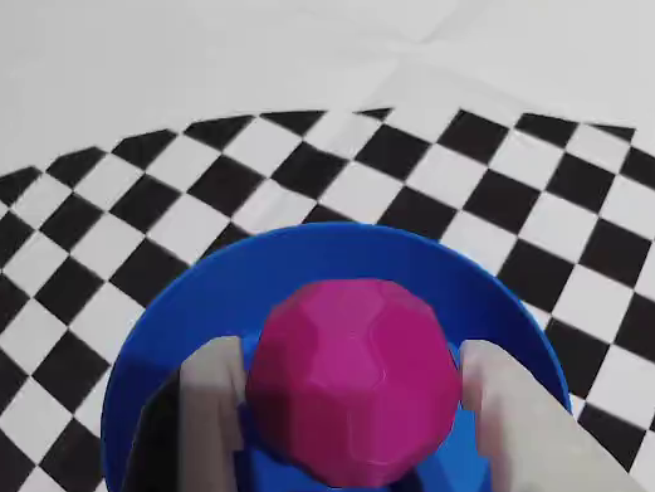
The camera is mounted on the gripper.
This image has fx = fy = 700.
Along the camera's viewing axis, the point at x=206, y=62 is 26.9 centimetres out.
The point at x=116, y=54 is at a depth of 28.0 centimetres.
From the viewpoint of this photo, the point at x=234, y=180 is 22.9 centimetres away.
The actual distance between the point at x=547, y=120 and the point at x=234, y=180 is close to 11.2 centimetres.
